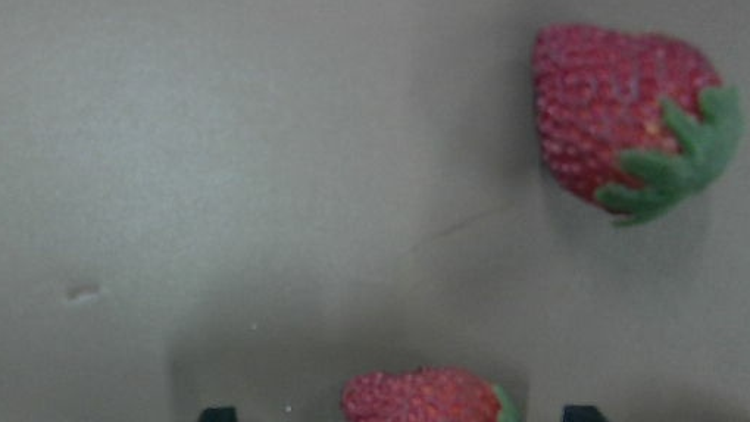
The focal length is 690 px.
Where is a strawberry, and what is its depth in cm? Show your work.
Pixel: (640, 122)
Opposite edges: (637, 34), (637, 222)
Span in pixels = 222 - 34 = 188 px
Real span ~ 3.2 cm
Depth = focal length * real span / span in pixels = 690 * 3.2 / 188 = 11.7 cm
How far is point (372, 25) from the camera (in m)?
0.131
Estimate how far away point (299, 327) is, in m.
0.147
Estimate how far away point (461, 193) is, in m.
0.140
